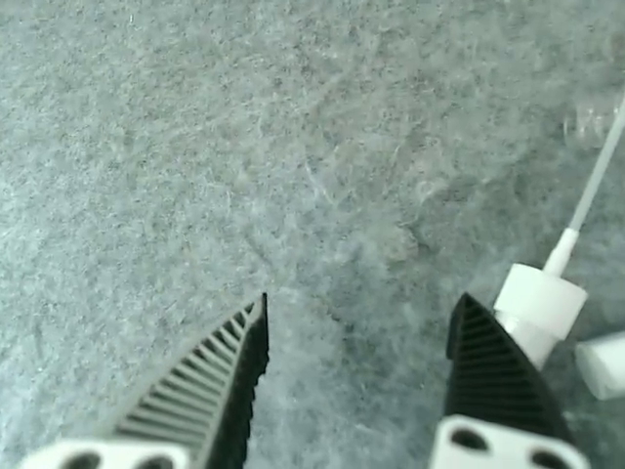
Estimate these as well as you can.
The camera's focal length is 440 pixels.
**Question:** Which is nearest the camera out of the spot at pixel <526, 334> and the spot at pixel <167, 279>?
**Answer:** The spot at pixel <526, 334>

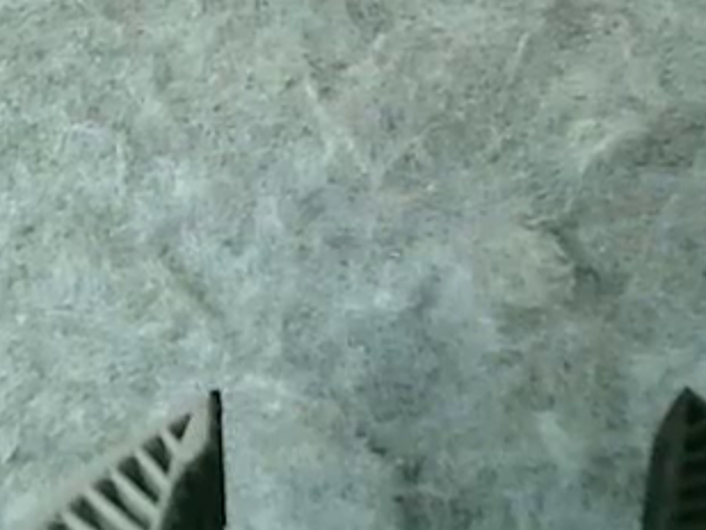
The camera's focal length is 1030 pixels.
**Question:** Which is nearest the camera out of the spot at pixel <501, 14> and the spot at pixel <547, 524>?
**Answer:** The spot at pixel <547, 524>

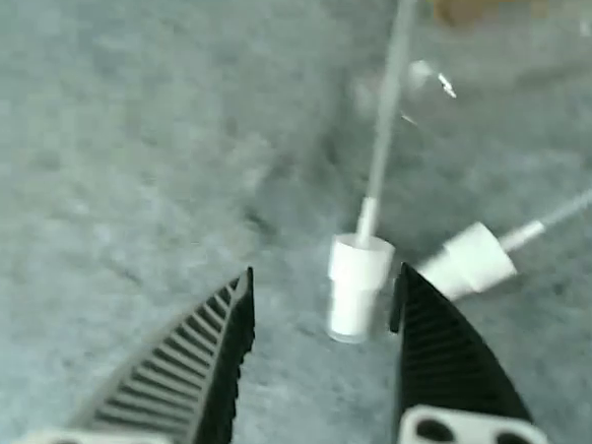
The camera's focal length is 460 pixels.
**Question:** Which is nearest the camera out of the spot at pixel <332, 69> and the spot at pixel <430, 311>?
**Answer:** The spot at pixel <430, 311>

